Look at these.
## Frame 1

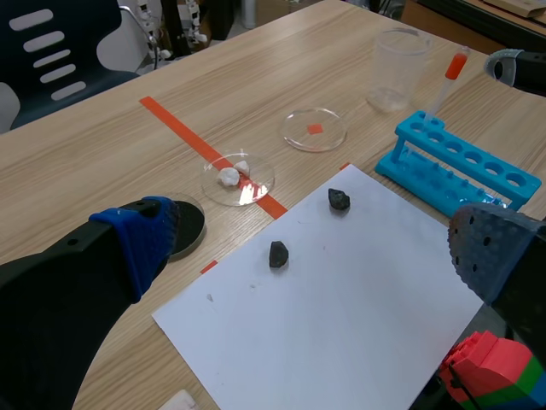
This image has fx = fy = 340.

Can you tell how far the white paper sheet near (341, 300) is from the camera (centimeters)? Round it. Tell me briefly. Estimated at 33 cm.
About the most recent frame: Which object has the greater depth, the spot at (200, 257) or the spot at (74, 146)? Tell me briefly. the spot at (74, 146)
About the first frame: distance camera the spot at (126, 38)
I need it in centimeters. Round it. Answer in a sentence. The spot at (126, 38) sits about 172 cm away.
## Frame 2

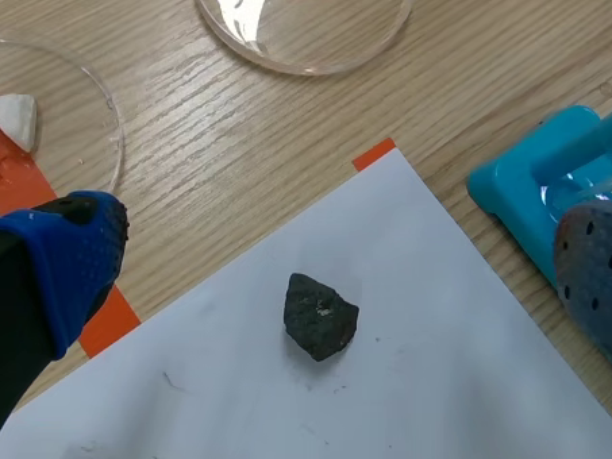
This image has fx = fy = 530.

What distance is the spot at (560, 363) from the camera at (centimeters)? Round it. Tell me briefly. Estimated at 20 cm.
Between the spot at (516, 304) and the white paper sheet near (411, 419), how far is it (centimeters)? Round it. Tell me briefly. 6 cm
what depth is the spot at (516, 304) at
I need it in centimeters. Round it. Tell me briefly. Estimated at 20 cm.
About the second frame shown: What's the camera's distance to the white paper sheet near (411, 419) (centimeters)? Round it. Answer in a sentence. I'd estimate 19 cm.
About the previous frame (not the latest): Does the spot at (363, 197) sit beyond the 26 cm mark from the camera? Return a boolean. True
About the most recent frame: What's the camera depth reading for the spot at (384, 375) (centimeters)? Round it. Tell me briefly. Depth: 19 cm.
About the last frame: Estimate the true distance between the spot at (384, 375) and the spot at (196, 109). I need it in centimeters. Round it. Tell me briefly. Just about 12 cm.
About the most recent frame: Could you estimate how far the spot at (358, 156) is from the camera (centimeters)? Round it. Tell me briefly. Approximately 20 cm.
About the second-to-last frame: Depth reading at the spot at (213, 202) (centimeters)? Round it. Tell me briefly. About 40 cm.
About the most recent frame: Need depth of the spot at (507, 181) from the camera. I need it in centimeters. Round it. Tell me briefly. Approximately 20 cm.
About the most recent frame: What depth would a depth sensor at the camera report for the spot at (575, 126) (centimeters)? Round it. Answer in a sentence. The depth is 21 cm.
